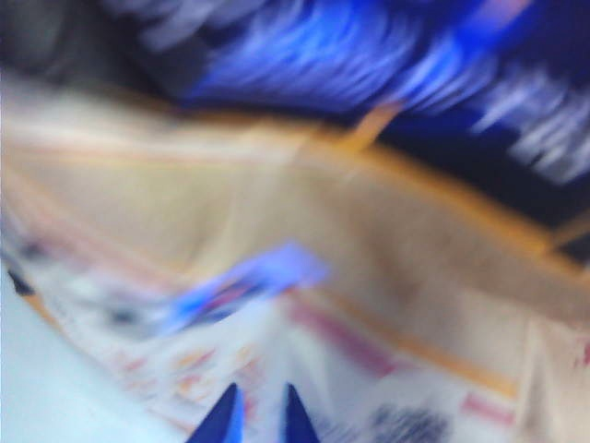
What is the distance between the camera and the spot at (29, 363) (m)? Just the number.
0.216
What's the distance to the spot at (222, 413) from the camera position (m)? Just the number.
0.085
If I'm looking through this camera, how far away is the spot at (5, 369) (m)? Just the number.
0.211
Any idea how far the spot at (5, 369) is from the spot at (222, 413) (m)? Just the number.
0.187
